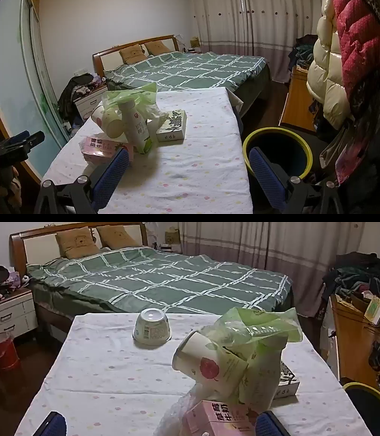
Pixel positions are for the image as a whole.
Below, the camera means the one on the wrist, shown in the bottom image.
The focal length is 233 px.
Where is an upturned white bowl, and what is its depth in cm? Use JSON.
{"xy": [151, 327], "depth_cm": 52.1}
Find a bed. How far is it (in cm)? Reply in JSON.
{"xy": [159, 279], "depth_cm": 172.5}
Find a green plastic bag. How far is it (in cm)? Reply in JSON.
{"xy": [258, 325], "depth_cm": 26.9}
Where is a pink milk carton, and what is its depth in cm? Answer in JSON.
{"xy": [218, 429], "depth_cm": 22.6}
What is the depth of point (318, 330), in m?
2.34
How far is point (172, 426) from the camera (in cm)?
25.1
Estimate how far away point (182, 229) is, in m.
3.36
